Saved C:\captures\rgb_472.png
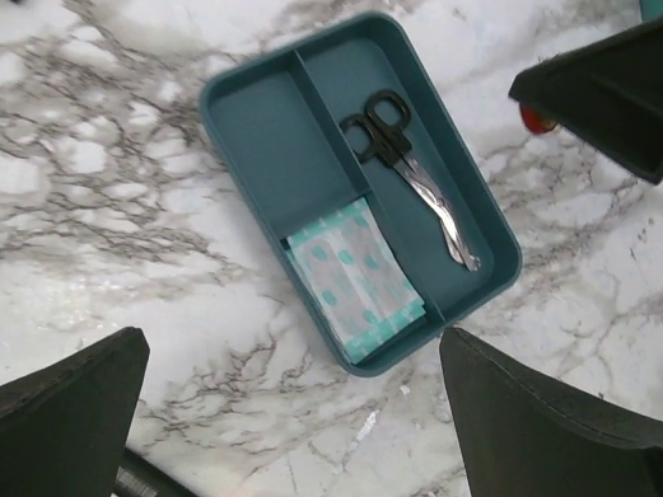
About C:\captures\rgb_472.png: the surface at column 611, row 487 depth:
6.5 cm
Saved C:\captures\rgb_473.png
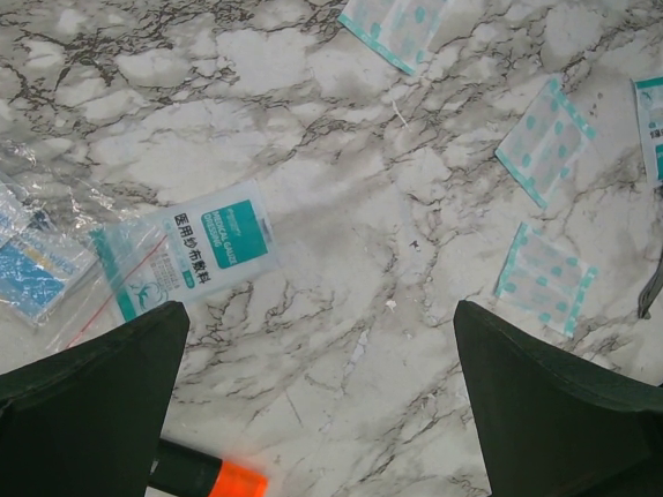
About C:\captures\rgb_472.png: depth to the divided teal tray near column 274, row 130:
34.8 cm
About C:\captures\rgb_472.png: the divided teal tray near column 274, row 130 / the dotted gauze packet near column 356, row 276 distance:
11.6 cm
